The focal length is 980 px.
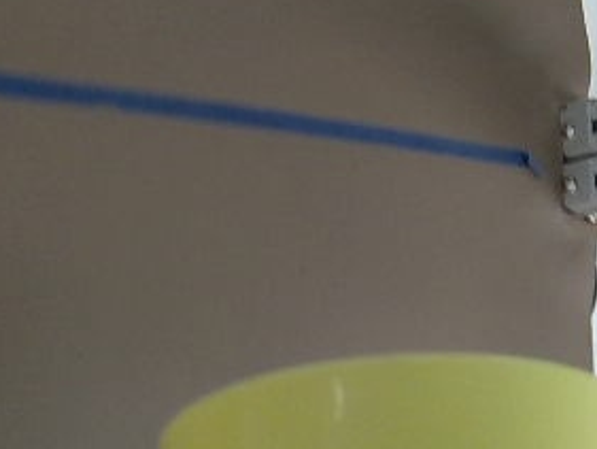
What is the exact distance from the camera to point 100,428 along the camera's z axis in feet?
1.33

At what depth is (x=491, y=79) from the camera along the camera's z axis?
0.56m

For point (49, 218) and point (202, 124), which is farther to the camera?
point (202, 124)

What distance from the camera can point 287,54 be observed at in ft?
1.59

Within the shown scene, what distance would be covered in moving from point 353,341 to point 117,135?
0.501 feet

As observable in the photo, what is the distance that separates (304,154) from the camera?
483mm

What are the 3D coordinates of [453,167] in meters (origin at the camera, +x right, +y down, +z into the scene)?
(0.085, -0.031, 0.539)

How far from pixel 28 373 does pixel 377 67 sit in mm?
240

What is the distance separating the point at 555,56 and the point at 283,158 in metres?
0.21

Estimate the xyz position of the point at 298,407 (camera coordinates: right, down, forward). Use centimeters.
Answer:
(0.0, 2.1, 11.3)

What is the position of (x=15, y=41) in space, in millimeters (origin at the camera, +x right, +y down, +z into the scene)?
(-114, -73, 409)

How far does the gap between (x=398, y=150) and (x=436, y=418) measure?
0.42 m

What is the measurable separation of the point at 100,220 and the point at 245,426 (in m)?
0.31

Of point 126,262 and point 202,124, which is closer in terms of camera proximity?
point 126,262

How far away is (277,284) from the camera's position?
1.522 feet

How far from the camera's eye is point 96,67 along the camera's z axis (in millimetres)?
427

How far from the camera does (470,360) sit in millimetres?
113

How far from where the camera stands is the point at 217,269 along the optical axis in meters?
0.45

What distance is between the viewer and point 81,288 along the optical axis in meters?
0.41

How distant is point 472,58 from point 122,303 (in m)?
0.26
